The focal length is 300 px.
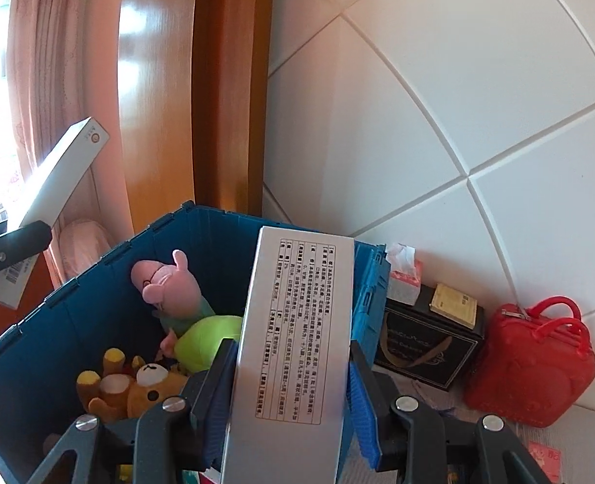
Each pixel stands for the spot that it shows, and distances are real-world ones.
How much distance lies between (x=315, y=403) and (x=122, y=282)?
0.443m

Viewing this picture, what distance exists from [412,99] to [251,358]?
1.868ft

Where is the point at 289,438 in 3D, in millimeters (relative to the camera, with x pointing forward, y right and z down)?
(87, -2, 67)

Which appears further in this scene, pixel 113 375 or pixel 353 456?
pixel 353 456

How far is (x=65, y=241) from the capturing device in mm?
984

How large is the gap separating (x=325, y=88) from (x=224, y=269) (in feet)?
1.471

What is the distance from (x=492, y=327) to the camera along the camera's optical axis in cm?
49.2

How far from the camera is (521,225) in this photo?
0.483 metres

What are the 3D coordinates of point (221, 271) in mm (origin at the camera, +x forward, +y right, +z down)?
(645, -167, 64)

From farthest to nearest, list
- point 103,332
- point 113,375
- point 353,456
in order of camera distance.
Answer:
point 353,456, point 103,332, point 113,375

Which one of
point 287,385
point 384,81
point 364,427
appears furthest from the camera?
point 384,81

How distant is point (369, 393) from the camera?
0.081 m

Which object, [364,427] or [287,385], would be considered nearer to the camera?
[364,427]

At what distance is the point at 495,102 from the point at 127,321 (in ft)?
2.533

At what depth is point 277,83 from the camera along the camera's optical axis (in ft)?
2.017

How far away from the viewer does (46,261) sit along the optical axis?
104.7 cm

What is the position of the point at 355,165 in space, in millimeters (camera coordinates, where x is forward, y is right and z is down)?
(619, 123, -163)

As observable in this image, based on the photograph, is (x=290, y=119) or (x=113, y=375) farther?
(x=290, y=119)

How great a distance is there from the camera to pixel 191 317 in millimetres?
436

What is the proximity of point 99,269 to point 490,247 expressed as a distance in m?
0.722

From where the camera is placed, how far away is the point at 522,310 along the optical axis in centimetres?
47.6

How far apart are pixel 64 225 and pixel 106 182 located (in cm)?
28.7

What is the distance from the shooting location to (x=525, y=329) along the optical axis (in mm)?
428
